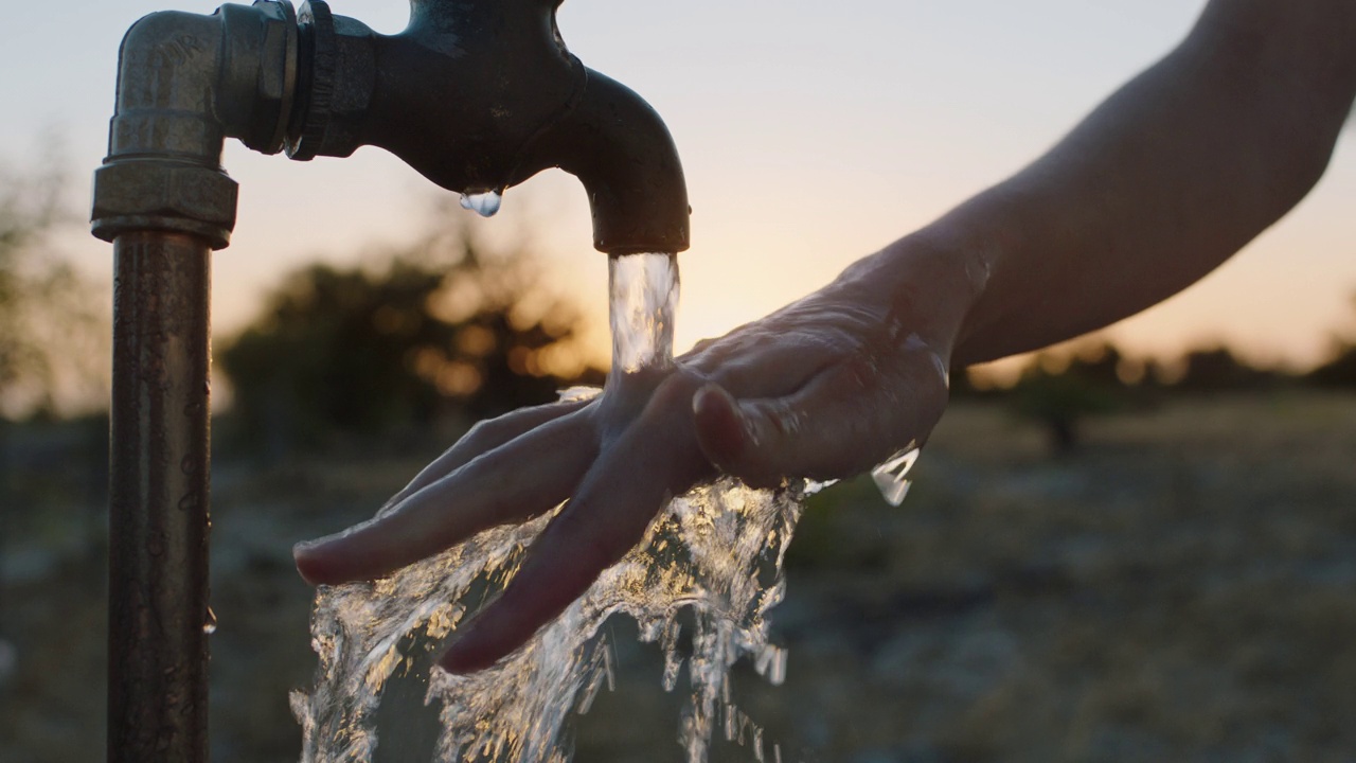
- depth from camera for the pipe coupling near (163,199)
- It's roughly 46.3 centimeters from the lens.
